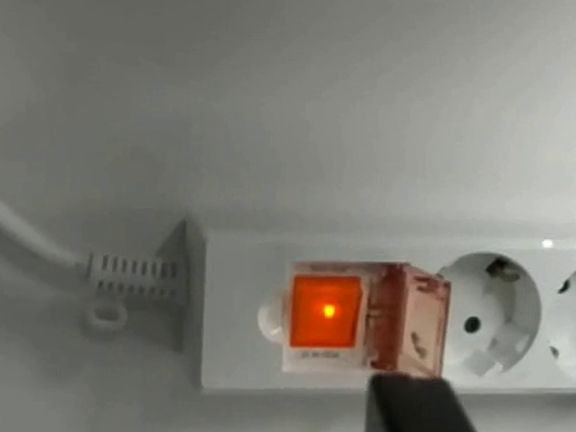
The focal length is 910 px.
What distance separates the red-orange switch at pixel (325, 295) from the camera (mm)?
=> 263 millimeters
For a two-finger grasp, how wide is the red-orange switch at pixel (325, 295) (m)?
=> 0.021 meters
